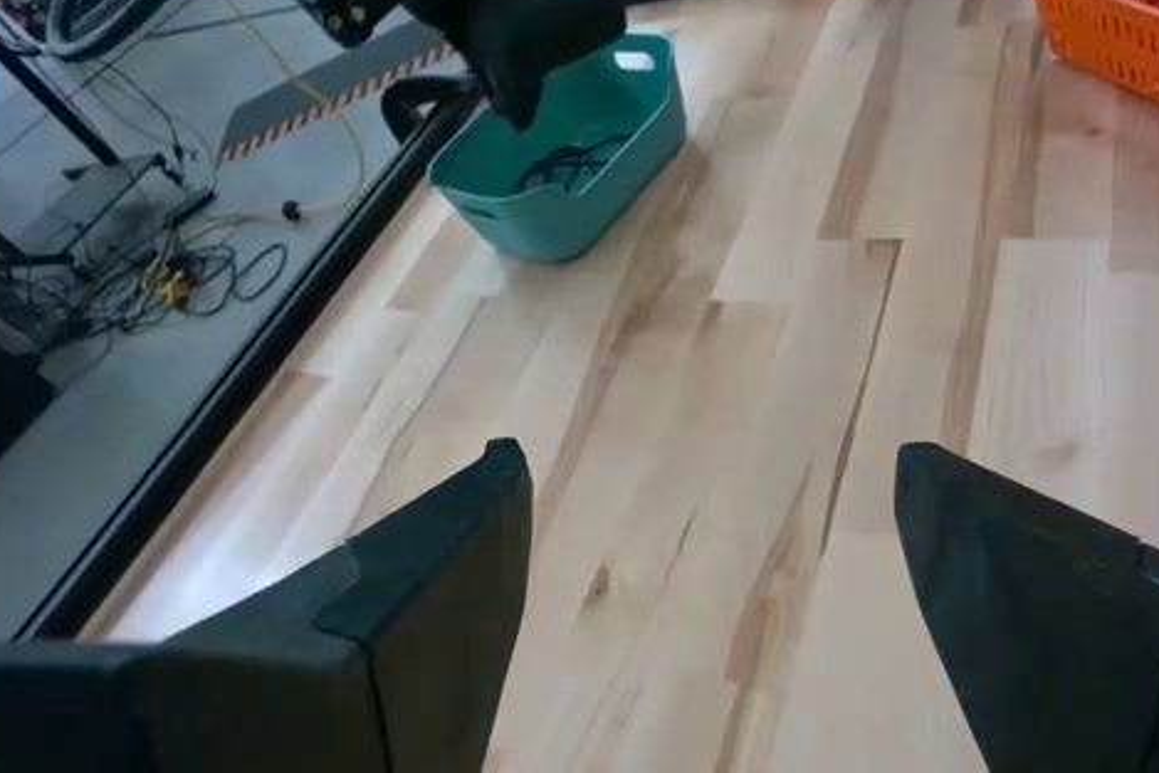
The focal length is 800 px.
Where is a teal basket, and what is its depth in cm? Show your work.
Location: (614, 95)
Opposite edges: (481, 233), (669, 45)
Apparent size = √((669 − 481)² + (233 − 45)²) = 266 px
Actual size ≈ 16.1 cm
Depth = focal length × actual size ÷ apparent size = 800 × 16.1 ÷ 266 = 48.4 cm
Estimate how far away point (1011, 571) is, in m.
0.078
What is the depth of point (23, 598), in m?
1.773
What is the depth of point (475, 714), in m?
0.082
